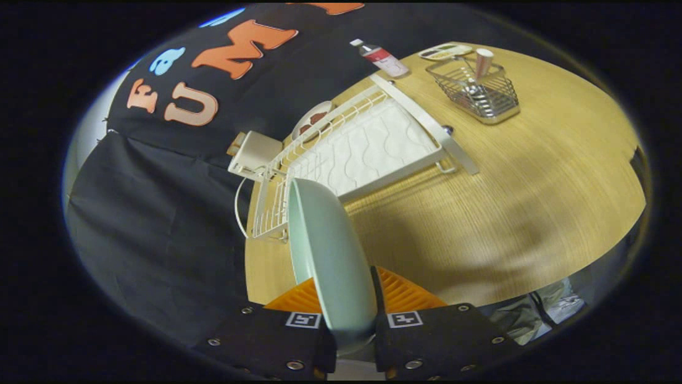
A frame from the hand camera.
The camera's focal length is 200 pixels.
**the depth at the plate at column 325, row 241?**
Depth: 3.8 inches.

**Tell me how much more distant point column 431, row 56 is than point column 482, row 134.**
5.4 inches farther.

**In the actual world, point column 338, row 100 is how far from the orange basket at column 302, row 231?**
I don't see any orange basket in this image.

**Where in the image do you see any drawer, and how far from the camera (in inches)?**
I don't see any drawer in this image.

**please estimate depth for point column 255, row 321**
Point column 255, row 321 sits about 2.5 inches away.

